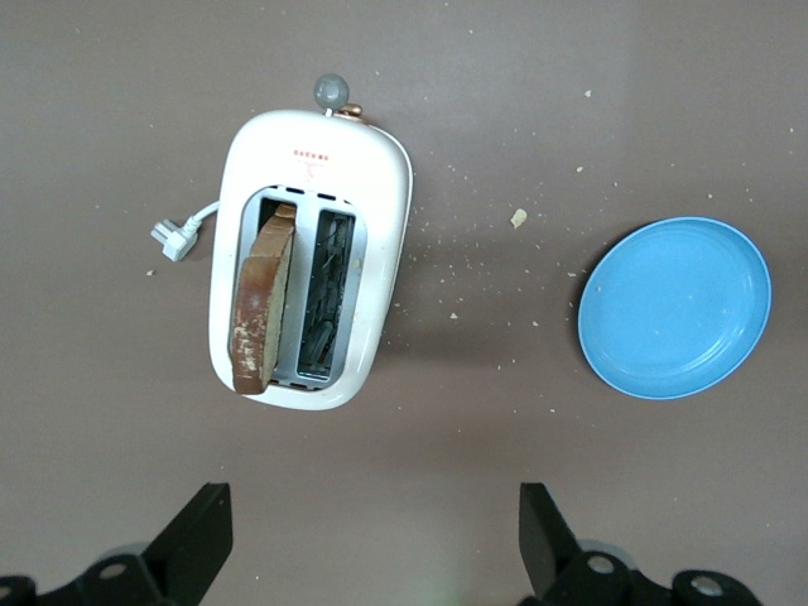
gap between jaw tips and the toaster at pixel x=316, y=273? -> The gap is 22.9 cm.
